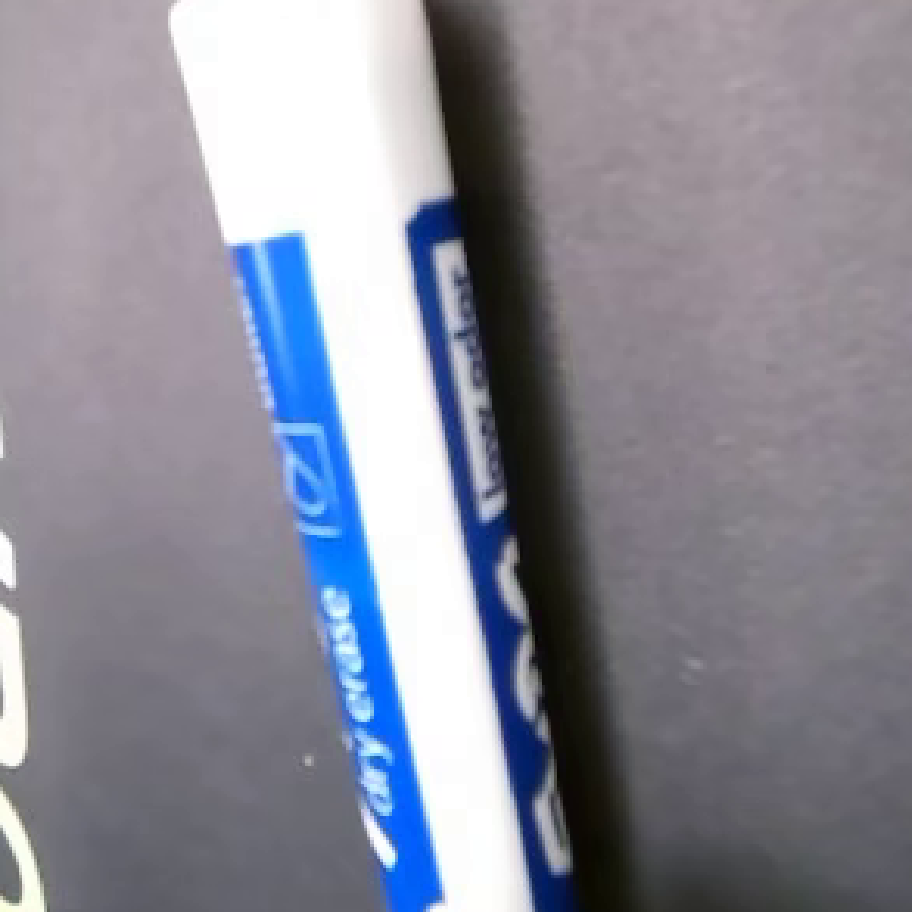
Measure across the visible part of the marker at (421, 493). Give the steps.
Actual size ≈ 1.7 cm
Edges: (294, 516), (503, 480)
Size in the image = √((503 - 294)² + (516 - 480)²) = 212 px
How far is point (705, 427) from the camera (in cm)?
8.0
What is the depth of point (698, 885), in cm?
9.3
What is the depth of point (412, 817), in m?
0.089
